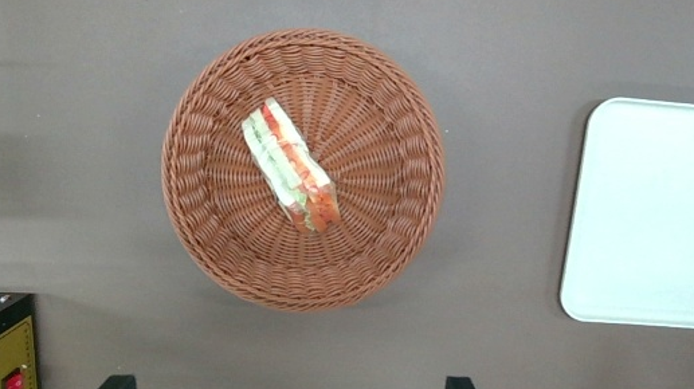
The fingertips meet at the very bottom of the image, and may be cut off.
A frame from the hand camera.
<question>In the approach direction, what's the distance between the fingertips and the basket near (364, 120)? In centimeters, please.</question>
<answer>That'd be 43.7 centimeters.</answer>
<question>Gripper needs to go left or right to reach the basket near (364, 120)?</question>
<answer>Should be right.</answer>
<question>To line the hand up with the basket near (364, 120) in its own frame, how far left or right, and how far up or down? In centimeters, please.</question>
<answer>Move 4.9 centimeters right and 9.0 centimeters up.</answer>
